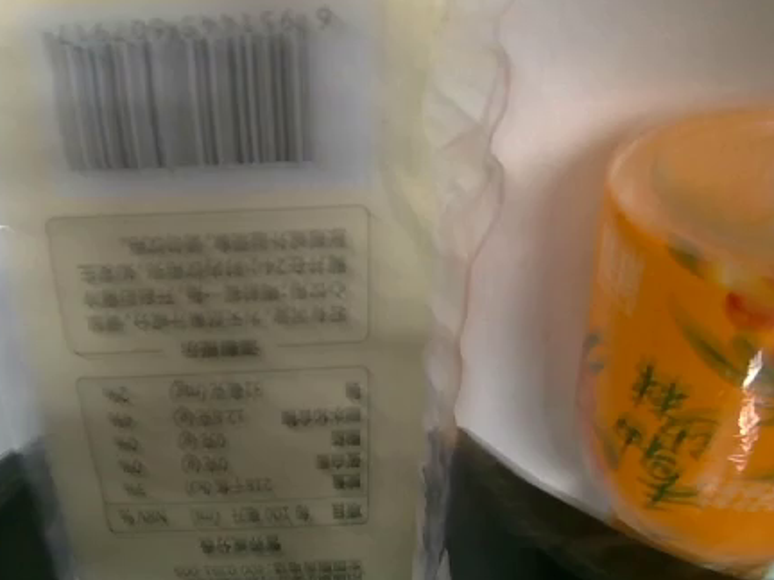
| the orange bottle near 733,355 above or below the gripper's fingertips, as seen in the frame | above |
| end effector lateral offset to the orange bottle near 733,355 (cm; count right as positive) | +8.2 |
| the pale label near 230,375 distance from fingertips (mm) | 36 |
